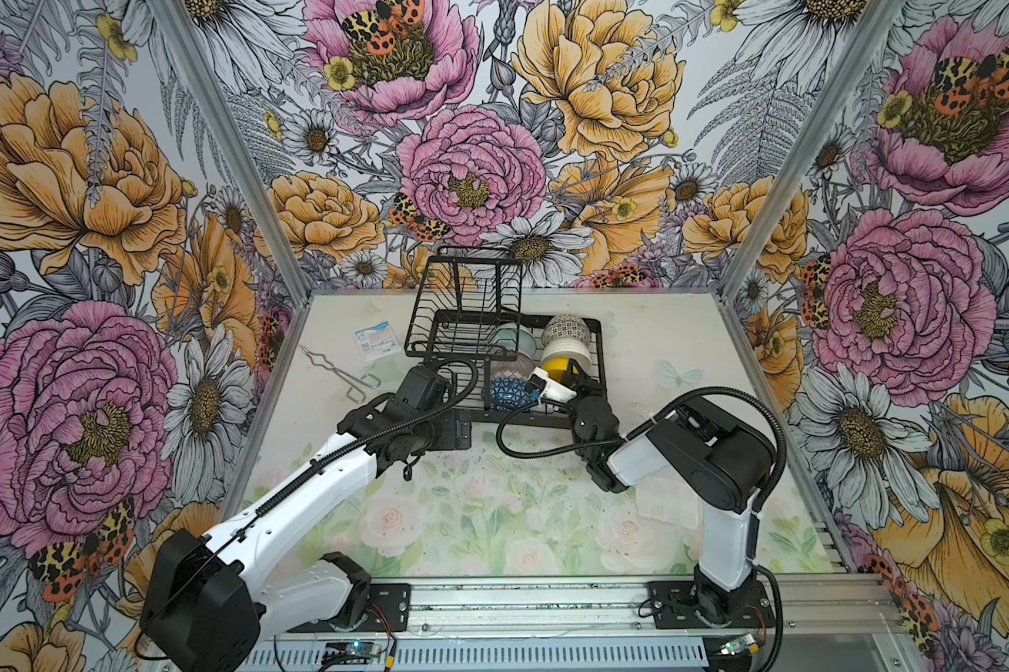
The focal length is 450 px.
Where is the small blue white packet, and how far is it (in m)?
(376, 341), 1.120 m
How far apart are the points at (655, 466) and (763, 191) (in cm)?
77.6
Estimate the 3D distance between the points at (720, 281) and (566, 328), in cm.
50.9
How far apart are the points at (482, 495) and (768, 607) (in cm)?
52.1
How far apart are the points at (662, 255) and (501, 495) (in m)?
0.751
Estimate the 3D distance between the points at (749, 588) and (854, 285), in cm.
58.5
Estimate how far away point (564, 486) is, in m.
0.893
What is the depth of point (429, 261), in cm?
96.1
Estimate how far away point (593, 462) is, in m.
0.767
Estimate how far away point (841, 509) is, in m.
0.882
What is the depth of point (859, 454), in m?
0.836
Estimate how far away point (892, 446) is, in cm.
76.8
